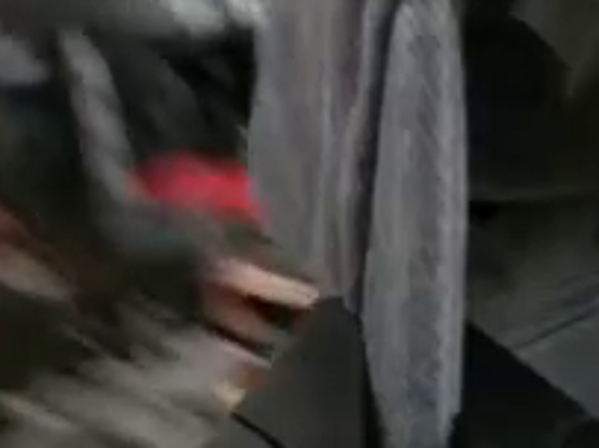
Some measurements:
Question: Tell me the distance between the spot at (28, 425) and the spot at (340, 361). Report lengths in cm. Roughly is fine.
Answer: 245 centimetres

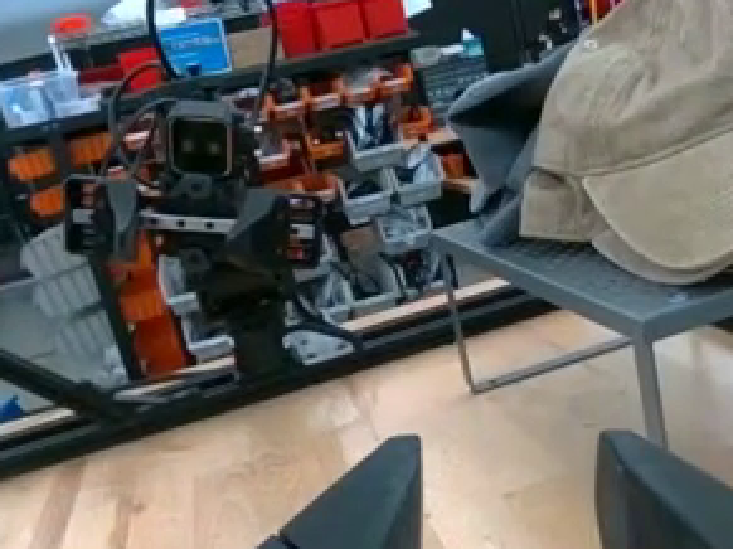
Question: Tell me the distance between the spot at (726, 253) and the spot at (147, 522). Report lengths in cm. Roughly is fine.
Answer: 44 centimetres

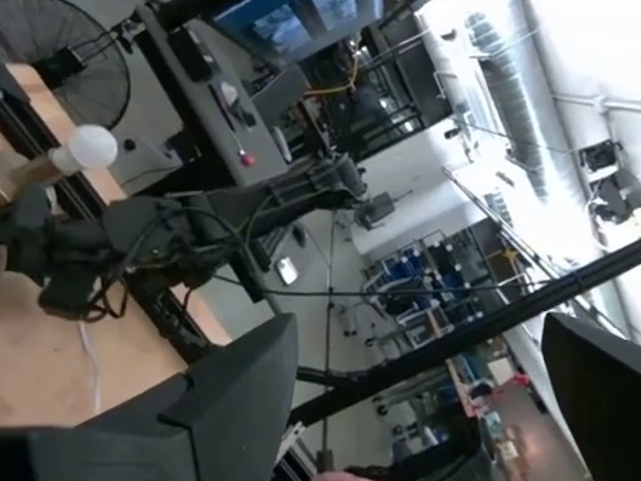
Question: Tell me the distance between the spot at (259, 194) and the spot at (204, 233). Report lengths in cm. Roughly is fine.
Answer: 9 centimetres

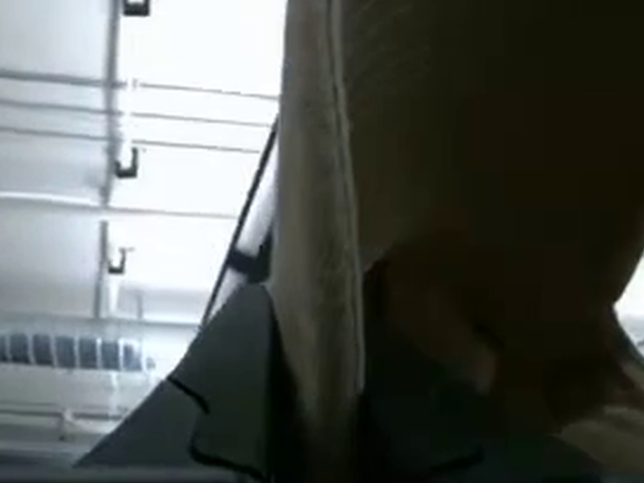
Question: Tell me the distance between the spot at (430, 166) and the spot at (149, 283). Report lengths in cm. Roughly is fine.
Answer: 411 centimetres

